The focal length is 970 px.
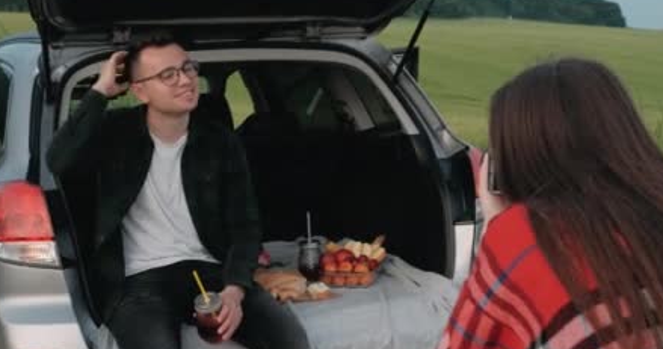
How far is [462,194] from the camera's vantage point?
3.59 meters

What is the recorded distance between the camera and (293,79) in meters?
4.65

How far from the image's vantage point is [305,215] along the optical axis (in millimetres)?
4682

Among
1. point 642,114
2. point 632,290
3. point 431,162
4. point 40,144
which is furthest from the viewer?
point 431,162

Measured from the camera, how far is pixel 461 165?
367 centimetres

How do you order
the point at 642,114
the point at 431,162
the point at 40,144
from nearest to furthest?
the point at 642,114, the point at 40,144, the point at 431,162

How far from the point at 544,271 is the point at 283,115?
3219mm

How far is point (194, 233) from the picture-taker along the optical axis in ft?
11.0

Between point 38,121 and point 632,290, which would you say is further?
point 38,121

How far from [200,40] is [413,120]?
88cm

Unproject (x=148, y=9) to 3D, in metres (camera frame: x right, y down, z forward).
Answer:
(-0.65, -0.59, 3.47)

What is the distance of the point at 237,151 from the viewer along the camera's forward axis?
3.48m

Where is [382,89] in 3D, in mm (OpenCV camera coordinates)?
(204, -336, 3850)

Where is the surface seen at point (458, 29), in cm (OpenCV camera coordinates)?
(691, -789, 5280)

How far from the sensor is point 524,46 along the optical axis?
4257cm

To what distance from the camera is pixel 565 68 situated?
1.72 m

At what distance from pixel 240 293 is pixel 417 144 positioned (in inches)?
40.0

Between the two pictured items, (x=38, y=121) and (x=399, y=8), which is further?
(x=399, y=8)

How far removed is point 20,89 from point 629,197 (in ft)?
7.14

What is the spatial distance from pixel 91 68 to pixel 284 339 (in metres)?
1.18

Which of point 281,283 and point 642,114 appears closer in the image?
point 642,114

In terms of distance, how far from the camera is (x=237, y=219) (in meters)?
3.37

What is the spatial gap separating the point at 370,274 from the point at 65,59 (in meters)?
1.42
